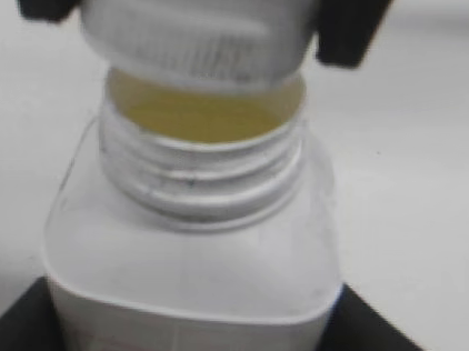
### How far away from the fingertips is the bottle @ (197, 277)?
approx. 2.7 cm

